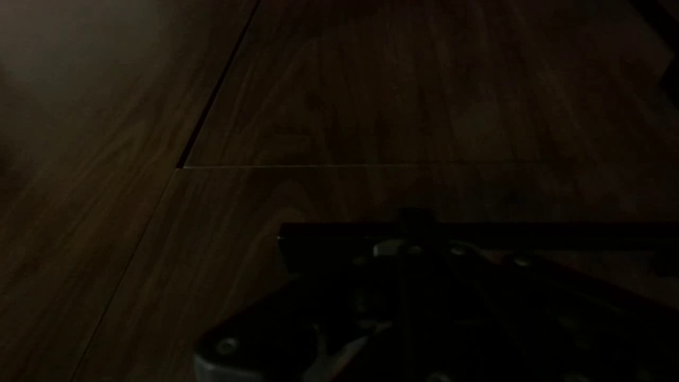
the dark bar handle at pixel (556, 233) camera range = 18.1 centimeters.
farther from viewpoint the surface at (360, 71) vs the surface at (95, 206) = The surface at (360, 71).
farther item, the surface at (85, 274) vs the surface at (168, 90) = The surface at (168, 90).
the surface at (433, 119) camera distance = 29.1 centimeters.
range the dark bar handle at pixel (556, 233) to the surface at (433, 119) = 13.7 centimeters.
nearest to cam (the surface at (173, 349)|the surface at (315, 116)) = The surface at (173, 349).
